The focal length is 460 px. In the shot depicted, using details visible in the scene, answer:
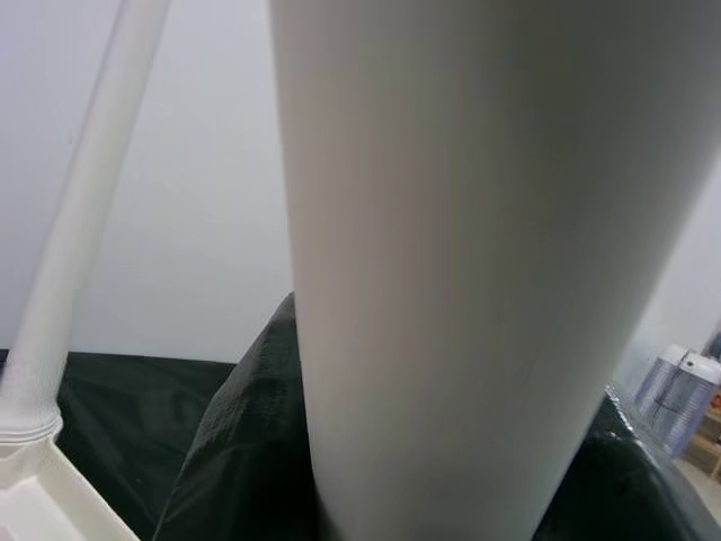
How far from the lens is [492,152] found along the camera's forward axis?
0.053m

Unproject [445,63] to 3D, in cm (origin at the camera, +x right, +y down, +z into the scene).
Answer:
(0.9, -2.3, 5.0)

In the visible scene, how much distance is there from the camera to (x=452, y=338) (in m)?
0.060

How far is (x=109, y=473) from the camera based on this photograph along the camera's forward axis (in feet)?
1.444

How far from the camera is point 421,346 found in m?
0.061

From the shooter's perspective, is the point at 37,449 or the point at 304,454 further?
the point at 37,449

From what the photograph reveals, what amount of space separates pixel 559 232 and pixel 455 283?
1.4cm

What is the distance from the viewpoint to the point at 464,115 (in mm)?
52

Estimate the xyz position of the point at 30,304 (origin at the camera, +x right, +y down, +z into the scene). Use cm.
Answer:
(-28.5, 3.0, 39.0)

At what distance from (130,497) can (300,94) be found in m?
0.479

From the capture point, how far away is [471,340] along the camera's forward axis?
6.0 centimetres

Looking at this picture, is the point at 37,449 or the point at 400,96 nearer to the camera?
the point at 400,96

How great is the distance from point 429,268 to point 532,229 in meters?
0.013

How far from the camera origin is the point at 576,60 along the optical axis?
0.049 m

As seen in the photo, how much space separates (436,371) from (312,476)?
0.070 feet

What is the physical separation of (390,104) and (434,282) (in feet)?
0.073

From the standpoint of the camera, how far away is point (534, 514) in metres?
0.065

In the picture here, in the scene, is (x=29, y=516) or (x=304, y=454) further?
(x=29, y=516)

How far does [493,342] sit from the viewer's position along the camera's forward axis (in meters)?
0.060

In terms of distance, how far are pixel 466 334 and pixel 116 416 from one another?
56.1cm

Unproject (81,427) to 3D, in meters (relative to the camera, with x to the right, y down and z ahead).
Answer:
(-0.297, 0.167, 0.481)
